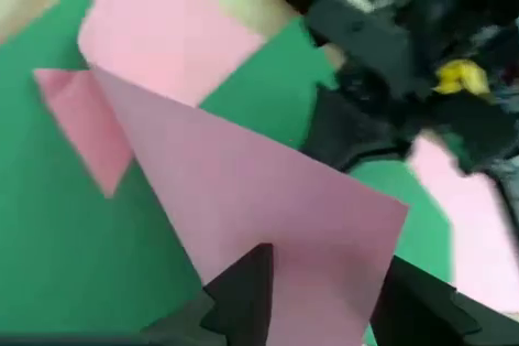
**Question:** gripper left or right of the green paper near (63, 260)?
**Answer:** right

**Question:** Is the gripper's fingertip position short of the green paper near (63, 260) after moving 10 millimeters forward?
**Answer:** yes

